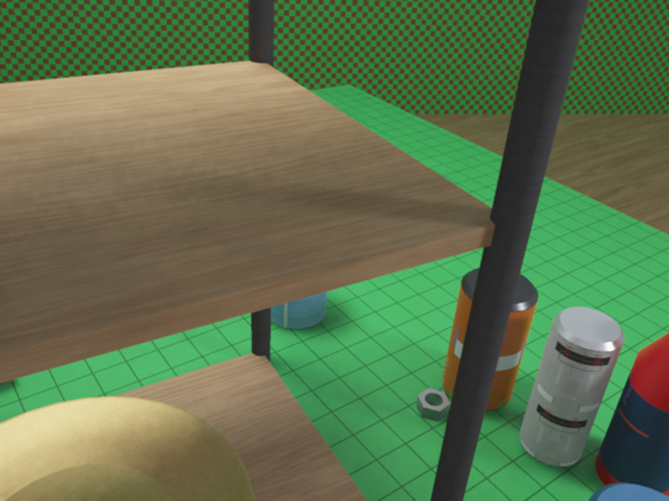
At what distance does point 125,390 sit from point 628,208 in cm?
228.7

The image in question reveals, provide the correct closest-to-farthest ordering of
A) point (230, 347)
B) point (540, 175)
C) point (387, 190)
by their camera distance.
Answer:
point (540, 175) → point (387, 190) → point (230, 347)

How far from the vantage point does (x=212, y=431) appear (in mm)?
513

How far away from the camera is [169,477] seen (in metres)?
0.496

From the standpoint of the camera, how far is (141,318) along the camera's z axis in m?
0.218

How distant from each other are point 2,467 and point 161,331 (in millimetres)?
351

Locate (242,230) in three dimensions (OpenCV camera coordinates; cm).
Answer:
(-3.8, -0.8, 27.0)

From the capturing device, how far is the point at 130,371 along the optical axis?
0.616m

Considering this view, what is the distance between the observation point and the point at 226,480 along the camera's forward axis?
1.579ft

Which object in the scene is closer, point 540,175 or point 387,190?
point 540,175

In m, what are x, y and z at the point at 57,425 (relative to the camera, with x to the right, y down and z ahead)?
(-0.221, 0.140, 0.518)

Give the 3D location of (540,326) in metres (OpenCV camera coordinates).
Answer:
(0.227, 0.083, 0.716)

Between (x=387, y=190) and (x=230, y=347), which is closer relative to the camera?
(x=387, y=190)

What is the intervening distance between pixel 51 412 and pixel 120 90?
27.3 centimetres

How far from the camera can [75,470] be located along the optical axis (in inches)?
19.63

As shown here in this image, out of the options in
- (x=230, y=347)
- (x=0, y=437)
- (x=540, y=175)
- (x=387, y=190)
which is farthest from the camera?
(x=230, y=347)

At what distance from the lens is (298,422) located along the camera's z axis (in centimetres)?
55.9

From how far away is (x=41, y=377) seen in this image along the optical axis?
1.978 feet

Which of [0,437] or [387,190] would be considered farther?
[0,437]

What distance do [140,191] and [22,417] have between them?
31.4 cm

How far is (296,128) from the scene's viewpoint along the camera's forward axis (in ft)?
1.226

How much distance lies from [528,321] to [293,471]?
0.231 metres

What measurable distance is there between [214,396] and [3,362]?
0.392 meters
